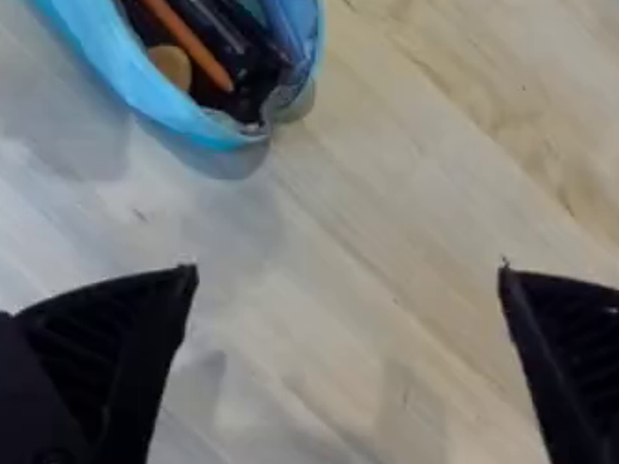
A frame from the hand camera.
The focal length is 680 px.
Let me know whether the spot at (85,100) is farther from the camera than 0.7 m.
No.

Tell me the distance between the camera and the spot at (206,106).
0.420 m.

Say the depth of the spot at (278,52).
0.422 m.

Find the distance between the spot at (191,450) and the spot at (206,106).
0.209 m.

